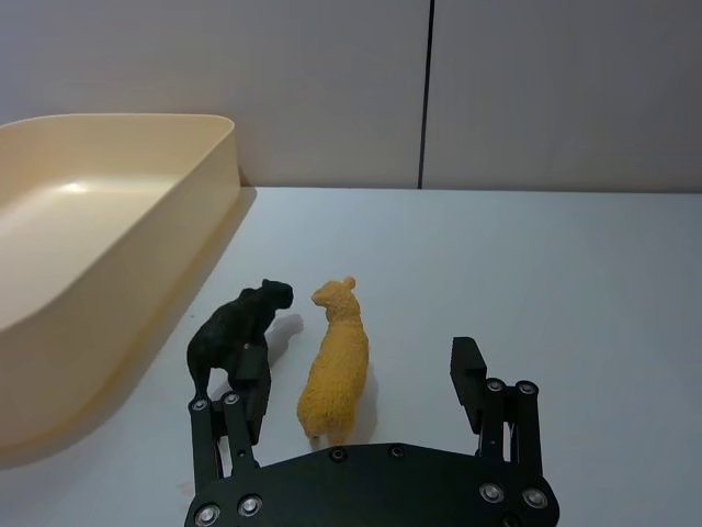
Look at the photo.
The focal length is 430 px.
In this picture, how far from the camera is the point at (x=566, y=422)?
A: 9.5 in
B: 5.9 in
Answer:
A
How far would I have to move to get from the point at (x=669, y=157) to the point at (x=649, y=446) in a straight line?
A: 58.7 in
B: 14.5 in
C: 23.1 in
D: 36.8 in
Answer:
B
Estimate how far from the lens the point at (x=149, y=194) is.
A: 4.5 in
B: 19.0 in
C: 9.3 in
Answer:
B
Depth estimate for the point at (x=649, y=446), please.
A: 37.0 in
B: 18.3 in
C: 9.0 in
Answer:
C
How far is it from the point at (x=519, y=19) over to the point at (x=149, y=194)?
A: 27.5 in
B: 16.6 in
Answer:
B
